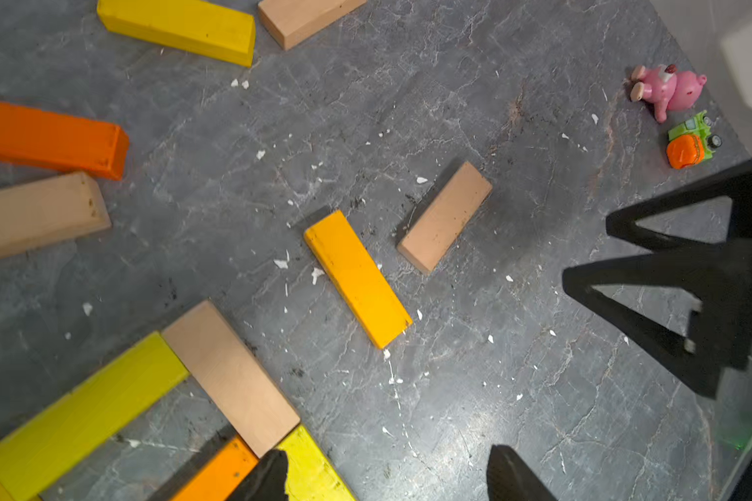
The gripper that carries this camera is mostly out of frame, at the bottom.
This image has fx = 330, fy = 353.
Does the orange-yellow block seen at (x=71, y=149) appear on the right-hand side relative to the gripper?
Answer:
nope
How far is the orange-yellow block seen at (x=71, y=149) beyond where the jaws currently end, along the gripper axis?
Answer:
around 14.2 centimeters
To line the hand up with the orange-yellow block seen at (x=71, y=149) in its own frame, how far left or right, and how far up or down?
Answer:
left by 18.4 centimeters, then up by 6.6 centimeters
